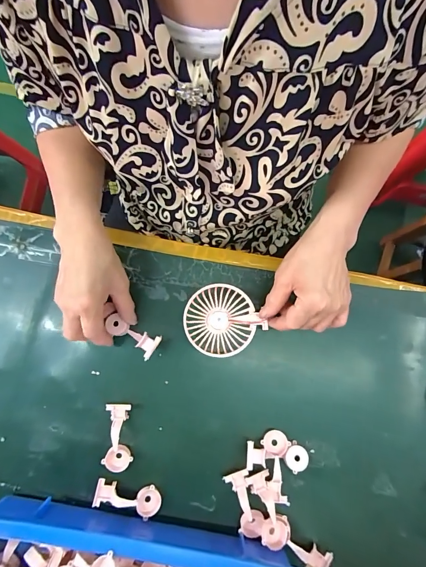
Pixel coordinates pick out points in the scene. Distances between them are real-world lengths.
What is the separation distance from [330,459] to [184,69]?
0.439 m

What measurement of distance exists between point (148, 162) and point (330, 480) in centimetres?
43.1

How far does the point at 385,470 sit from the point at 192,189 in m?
0.412

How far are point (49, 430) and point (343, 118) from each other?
459 millimetres

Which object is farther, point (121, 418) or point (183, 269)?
point (183, 269)

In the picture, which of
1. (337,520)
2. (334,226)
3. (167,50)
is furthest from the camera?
(337,520)

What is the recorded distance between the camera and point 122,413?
14.69 inches

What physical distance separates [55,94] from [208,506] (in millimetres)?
504

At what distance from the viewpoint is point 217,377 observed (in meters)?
0.397

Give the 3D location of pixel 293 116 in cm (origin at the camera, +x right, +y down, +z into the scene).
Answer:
(6.2, -12.8, 23.4)

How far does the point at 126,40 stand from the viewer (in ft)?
0.715

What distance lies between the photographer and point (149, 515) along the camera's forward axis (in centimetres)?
35.6

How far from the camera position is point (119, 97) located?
256mm

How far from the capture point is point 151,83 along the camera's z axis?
243mm

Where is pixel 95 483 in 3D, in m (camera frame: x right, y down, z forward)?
(-0.138, 0.235, 0.359)

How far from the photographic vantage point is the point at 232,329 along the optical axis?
0.399 metres

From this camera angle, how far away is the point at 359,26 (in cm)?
19.1

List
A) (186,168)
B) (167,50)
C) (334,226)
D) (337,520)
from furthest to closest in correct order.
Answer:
(337,520)
(334,226)
(186,168)
(167,50)

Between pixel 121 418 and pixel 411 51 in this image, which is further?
pixel 121 418

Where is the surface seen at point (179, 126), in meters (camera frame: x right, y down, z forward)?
(-0.027, -0.127, 0.248)

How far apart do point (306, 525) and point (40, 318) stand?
0.421 meters

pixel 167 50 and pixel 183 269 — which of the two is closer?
pixel 167 50

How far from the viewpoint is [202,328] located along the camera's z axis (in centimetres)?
39.8
